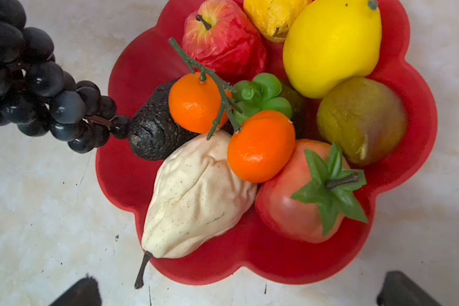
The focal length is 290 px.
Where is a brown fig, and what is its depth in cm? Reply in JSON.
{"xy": [361, 119], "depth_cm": 16.9}
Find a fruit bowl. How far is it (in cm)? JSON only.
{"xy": [420, 127], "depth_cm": 18.1}
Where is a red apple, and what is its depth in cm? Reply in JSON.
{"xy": [222, 32], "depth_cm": 22.6}
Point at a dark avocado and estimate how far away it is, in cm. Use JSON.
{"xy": [153, 137], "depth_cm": 21.3}
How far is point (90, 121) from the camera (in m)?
0.188
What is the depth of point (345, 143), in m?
0.172
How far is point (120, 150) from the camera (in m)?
0.246
